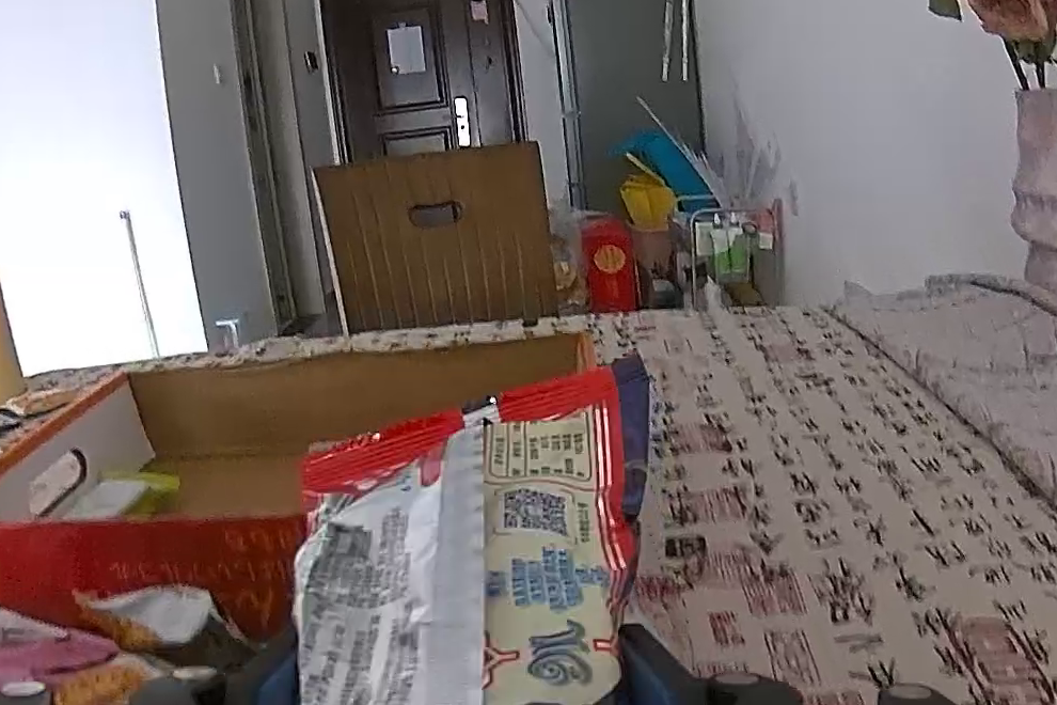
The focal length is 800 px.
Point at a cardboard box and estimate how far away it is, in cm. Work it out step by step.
Pixel: (431, 238)
Endpoints: (329, 253), (548, 228)
Size in pixels = √((548 − 329)² + (253 − 228)²) = 220 px
Physical size ≈ 37.1 cm
Distance = focal length × physical size / size in pixels = 800 × 37.1 / 220 = 134.9 cm
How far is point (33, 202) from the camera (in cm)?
271.9
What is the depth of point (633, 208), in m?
2.590
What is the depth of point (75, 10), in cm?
240.3
